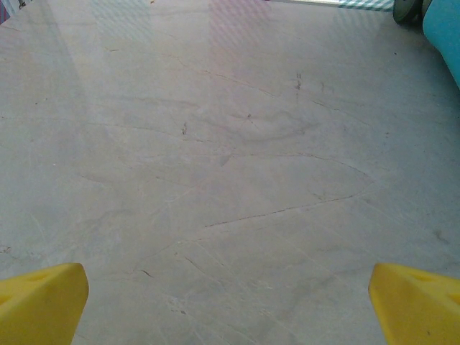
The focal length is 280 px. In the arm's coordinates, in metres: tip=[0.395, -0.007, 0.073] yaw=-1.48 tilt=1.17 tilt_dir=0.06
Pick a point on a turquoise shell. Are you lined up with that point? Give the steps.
Turquoise shell: pixel (447, 29)
Going straight down, the gripper lands at: (220, 321)
Gap right in the image ≈ 0.193 m
Gap up in the image ≈ 0.220 m
Image right, in the arm's axes = (cos(yaw), sin(yaw)) = (cos(-1.48), sin(-1.48)) = (0.091, -0.996)
Image up, in the arm's axes = (-sin(yaw), cos(yaw)) = (0.996, 0.091)
Move = gap right * image right + gap up * image up = 0.193 * (0.091, -0.996) + 0.220 * (0.996, 0.091) = (0.237, -0.172) m
New position = tip + move = (0.395, -0.007) + (0.237, -0.172) = (0.632, -0.179) m
Distance to move = sqrt(0.237^2 + (-0.172)^2) = 0.293 m
Lined up (within 0.02 m)? 0.293 >= 0.02, so no
